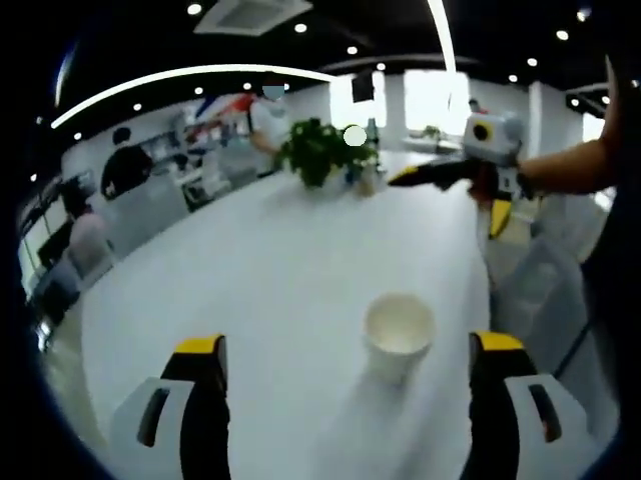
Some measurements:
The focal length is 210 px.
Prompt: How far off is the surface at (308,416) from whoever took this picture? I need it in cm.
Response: Roughly 19.8 centimetres.

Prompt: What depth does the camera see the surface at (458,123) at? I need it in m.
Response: 3.946 metres from the camera.

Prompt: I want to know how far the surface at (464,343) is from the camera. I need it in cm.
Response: I'd estimate 26.4 centimetres.

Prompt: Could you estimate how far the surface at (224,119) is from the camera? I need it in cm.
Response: I'd say 413.9 centimetres.

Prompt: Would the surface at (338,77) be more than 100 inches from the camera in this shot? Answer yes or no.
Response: yes

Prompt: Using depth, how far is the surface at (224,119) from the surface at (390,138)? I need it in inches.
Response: Straight line: 172.4 inches.

